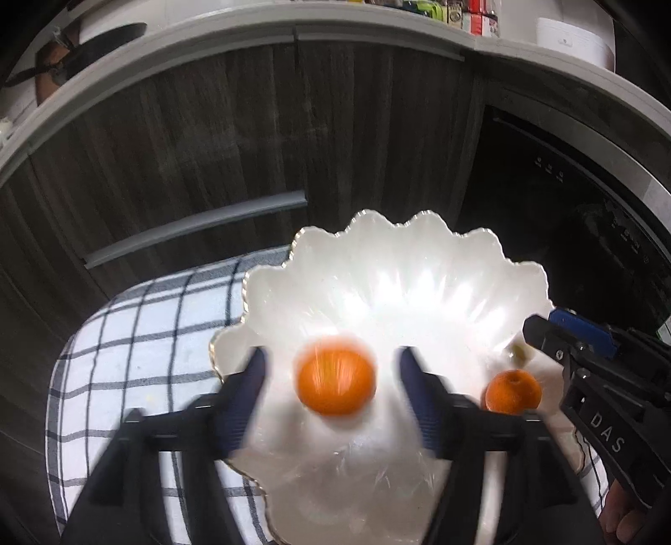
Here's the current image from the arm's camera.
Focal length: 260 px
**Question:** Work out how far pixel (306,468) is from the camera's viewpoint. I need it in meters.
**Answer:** 0.139 m

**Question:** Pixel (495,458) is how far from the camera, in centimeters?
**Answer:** 13.4 cm

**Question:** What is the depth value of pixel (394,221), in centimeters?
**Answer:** 64.7 cm

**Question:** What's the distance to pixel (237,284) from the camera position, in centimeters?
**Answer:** 27.1 cm

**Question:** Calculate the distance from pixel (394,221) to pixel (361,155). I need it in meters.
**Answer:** 0.217 m

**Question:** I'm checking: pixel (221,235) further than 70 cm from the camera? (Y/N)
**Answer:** N

